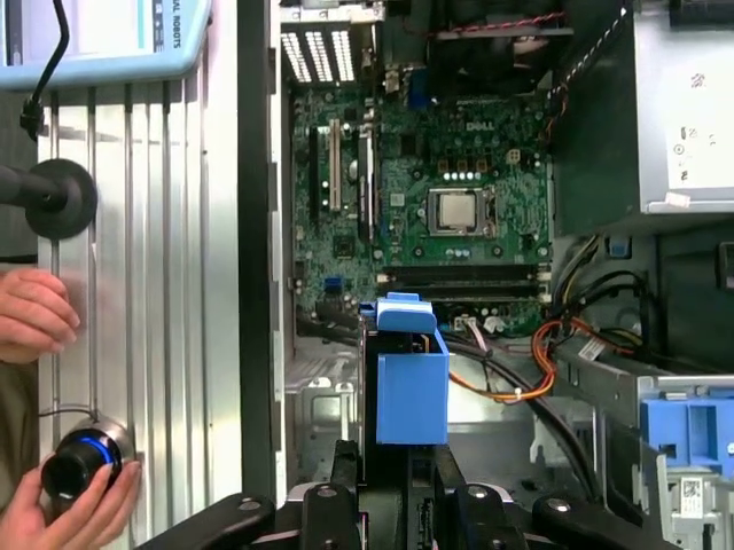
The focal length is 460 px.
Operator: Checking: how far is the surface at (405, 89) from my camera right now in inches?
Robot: around 16.9 inches
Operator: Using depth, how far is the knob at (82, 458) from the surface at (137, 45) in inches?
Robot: around 15.6 inches
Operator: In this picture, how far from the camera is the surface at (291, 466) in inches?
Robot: around 15.9 inches
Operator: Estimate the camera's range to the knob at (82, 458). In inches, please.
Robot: around 16.3 inches
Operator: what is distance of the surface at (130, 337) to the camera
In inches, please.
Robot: around 18.2 inches
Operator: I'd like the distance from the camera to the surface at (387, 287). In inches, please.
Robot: around 16.7 inches
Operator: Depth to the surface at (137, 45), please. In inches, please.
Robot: around 17.0 inches
